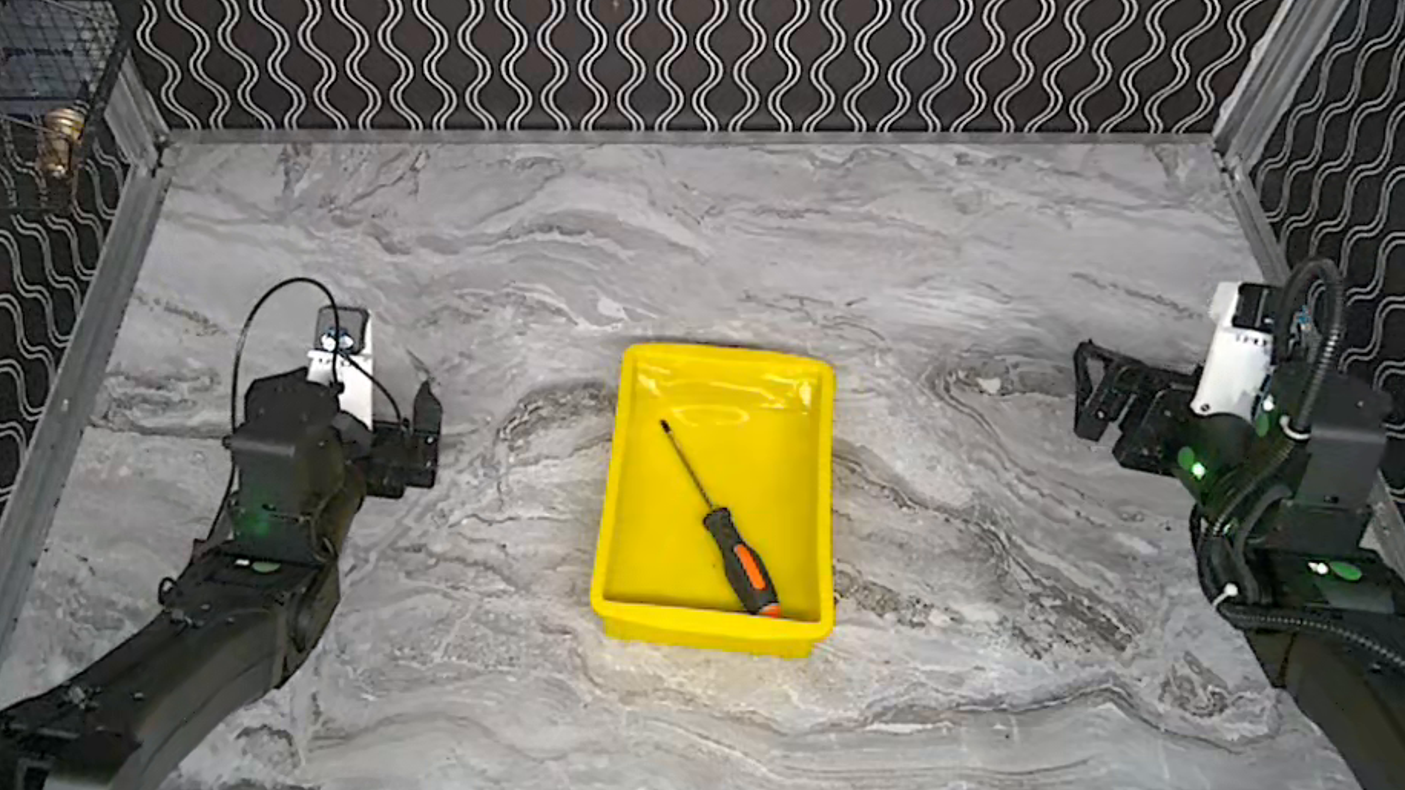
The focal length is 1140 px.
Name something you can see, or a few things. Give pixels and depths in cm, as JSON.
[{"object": "orange black handled screwdriver", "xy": [749, 571], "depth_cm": 89.3}, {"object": "yellow plastic bin", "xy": [758, 431], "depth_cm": 100.7}]
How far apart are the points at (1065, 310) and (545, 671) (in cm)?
58.9
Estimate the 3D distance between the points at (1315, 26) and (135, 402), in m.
1.171
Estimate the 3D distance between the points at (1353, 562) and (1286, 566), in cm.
4.6
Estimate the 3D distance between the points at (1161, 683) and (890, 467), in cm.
25.8
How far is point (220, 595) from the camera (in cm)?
63.6
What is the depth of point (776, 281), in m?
1.113
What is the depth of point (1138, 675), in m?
0.876
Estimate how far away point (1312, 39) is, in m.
1.131
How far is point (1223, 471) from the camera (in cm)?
70.8
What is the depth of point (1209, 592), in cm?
64.2
